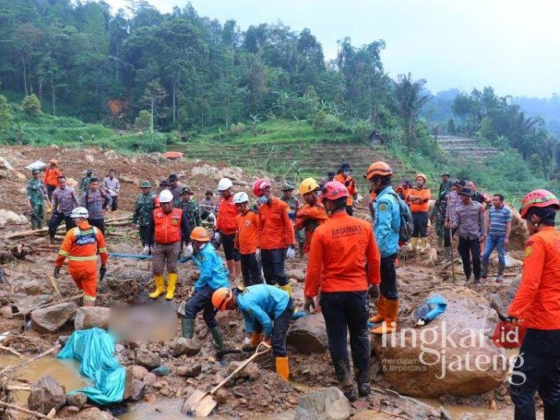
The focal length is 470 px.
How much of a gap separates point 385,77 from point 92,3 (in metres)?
39.2

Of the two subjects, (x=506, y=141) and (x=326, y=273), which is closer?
(x=326, y=273)

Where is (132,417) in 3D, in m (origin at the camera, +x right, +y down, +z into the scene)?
(-1.28, 1.80, 4.12)

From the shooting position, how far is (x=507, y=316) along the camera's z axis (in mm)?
3249

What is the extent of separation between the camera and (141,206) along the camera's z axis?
8.15 meters

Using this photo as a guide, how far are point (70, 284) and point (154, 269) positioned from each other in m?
1.51

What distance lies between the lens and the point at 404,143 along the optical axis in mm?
36632

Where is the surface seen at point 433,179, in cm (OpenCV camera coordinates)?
(1031, -208, 3171)

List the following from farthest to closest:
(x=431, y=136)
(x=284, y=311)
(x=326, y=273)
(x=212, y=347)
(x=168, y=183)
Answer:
(x=431, y=136) > (x=168, y=183) > (x=212, y=347) > (x=284, y=311) > (x=326, y=273)

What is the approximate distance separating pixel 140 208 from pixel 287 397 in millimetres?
4851

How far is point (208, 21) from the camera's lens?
69999 mm

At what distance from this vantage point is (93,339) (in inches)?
191

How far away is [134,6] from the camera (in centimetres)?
6402

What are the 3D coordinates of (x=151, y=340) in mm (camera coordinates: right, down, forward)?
(-1645, 1670, 6068)

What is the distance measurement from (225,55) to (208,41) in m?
4.24

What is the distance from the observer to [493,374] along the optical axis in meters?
4.28

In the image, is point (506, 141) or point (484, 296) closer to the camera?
point (484, 296)

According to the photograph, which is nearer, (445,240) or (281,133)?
(445,240)

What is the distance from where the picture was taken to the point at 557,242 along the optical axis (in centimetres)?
312

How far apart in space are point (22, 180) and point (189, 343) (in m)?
13.9

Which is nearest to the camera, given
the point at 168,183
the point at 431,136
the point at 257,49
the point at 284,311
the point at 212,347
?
the point at 284,311

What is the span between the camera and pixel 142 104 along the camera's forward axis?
44.3m

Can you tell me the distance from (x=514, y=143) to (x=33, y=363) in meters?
51.6
